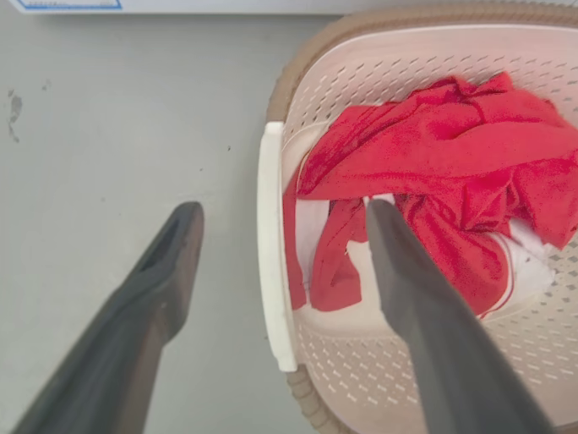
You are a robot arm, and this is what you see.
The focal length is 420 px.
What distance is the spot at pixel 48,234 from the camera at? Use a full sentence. The spot at pixel 48,234 is at a depth of 37.7 centimetres.
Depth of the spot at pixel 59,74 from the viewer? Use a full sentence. The spot at pixel 59,74 is at a depth of 38.6 centimetres.
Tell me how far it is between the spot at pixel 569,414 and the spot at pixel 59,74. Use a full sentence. The distance of the spot at pixel 569,414 from the spot at pixel 59,74 is about 49.3 centimetres.
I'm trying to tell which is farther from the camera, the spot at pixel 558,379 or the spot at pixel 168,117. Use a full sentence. In terms of distance to the camera, between the spot at pixel 558,379 and the spot at pixel 168,117 the larger belongs to the spot at pixel 168,117.
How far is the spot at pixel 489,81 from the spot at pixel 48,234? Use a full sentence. The spot at pixel 48,234 lies at a distance from the spot at pixel 489,81 of about 40.3 centimetres.
